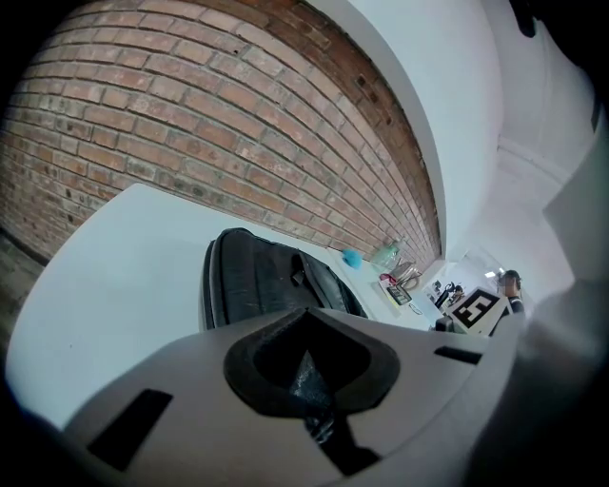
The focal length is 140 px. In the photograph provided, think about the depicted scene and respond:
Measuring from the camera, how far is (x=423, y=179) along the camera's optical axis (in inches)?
27.62

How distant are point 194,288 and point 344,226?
647mm

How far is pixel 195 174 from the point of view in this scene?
34.0 centimetres

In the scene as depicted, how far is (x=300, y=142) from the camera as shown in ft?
1.296

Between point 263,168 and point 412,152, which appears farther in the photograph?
point 412,152

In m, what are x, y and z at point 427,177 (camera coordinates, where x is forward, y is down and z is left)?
(0.695, -0.402, -0.781)

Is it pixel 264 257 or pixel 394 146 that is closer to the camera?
pixel 264 257

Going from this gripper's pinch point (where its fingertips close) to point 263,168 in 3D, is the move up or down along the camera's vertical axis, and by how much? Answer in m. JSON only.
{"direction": "up", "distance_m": 0.277}

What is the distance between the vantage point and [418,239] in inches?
46.72

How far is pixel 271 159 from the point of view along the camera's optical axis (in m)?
0.400

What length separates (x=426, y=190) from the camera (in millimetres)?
781

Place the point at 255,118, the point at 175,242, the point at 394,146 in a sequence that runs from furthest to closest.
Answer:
1. the point at 394,146
2. the point at 255,118
3. the point at 175,242

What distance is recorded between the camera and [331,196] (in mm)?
562

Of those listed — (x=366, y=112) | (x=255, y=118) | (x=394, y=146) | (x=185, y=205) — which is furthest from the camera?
(x=394, y=146)

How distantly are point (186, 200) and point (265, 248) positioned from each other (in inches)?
14.67

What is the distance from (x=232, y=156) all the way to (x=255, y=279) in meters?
0.382

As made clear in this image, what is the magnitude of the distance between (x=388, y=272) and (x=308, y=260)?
0.966 meters

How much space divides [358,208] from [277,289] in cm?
61.3

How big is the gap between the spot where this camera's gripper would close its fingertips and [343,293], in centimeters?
26.5

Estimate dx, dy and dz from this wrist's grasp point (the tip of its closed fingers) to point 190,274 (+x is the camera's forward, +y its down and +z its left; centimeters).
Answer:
(12.6, 1.3, 23.0)

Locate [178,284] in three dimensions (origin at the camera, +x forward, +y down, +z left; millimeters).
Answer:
(204, 80, 226)

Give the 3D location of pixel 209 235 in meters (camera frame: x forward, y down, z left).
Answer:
(0.341, -0.015, 0.249)

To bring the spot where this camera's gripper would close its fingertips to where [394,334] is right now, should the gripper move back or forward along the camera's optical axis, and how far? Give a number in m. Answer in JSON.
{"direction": "back", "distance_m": 0.050}

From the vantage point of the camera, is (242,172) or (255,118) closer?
(255,118)

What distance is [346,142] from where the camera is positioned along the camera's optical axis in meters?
0.440

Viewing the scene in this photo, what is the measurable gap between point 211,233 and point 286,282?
291 mm

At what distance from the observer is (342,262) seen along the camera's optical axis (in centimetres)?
69.9
